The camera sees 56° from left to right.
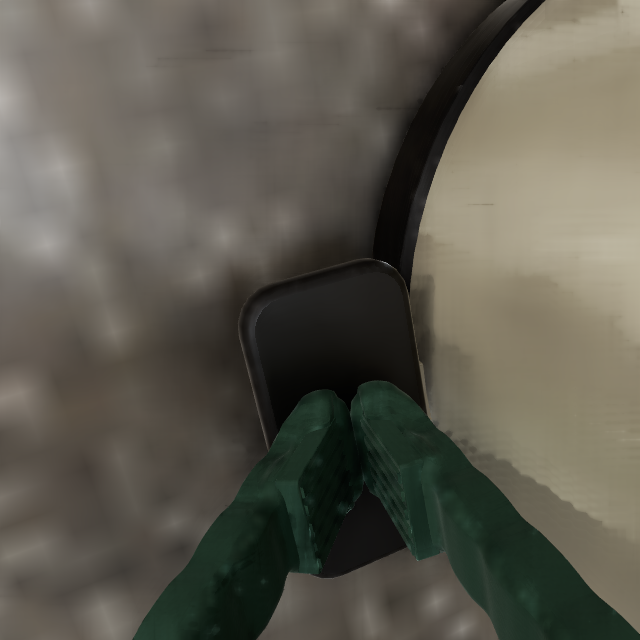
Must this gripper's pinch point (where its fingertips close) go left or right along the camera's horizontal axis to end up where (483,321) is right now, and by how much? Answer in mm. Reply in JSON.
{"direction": "right", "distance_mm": 31}

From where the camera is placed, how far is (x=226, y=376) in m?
0.20

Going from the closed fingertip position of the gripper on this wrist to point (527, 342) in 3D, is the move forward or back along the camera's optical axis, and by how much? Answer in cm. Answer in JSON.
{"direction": "back", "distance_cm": 3.5}

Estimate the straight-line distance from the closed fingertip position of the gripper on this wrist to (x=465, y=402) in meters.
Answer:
0.03

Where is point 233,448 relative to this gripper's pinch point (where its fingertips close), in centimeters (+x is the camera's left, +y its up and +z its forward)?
(4.1, -1.2, 3.7)

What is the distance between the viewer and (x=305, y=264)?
20.5 centimetres

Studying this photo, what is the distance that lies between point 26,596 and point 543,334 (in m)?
0.18

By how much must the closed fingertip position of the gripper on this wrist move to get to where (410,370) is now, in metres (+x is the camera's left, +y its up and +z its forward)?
(-0.016, 0.018, 0.005)

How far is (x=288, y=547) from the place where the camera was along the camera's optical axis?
13.6cm

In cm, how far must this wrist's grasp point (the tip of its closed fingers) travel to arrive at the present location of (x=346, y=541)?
3.6

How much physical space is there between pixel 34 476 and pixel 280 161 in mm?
126

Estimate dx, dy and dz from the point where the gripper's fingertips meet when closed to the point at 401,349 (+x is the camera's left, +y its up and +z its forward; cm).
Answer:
(-1.3, 2.4, 0.2)

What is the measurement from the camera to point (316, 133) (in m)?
0.20

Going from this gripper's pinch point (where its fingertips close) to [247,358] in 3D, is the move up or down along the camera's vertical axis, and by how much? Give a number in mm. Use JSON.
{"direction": "up", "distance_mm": 23}

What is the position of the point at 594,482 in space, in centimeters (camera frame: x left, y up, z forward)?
(-5.7, -3.4, 12.5)

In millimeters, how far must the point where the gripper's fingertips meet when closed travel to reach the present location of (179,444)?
66

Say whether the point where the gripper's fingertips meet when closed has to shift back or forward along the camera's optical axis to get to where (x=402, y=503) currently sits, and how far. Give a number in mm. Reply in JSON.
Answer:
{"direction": "back", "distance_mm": 38}

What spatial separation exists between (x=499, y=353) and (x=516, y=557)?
6.0 centimetres

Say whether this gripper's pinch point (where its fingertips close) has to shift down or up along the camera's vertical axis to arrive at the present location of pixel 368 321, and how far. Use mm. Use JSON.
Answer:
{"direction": "up", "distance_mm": 32}

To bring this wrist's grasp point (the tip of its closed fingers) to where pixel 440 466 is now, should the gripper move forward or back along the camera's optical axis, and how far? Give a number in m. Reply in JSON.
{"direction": "back", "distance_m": 0.044}
